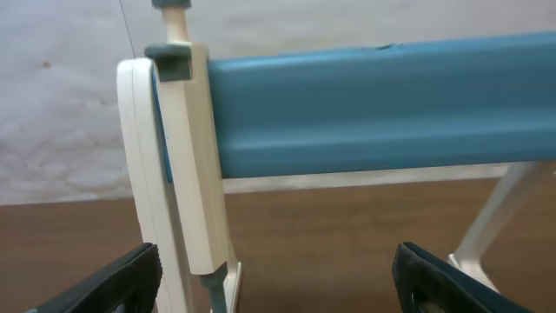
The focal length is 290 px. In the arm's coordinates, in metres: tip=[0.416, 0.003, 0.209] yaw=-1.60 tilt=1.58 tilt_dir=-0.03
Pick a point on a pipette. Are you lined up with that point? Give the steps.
Pipette: pixel (195, 175)
Going straight down, the gripper lands: below the image
Offset right in the image ≈ -0.042 m
Offset up in the image ≈ 0.052 m
Image right, in the arm's axes = (cos(yaw), sin(yaw)) = (cos(-1.60), sin(-1.60)) = (-0.029, -1.000)
Image up, in the arm's axes = (-sin(yaw), cos(yaw)) = (1.000, -0.029)
Move = offset right × image right + offset up × image up = -0.042 × (-0.029, -1.000) + 0.052 × (1.000, -0.029) = (0.053, 0.040) m
New position = tip + move = (0.416, 0.003) + (0.053, 0.040) = (0.469, 0.043) m
Distance to move = √(0.053² + 0.040²) = 0.066 m
Lined up (within 0.02 m)? 0.066 ≥ 0.02, so no
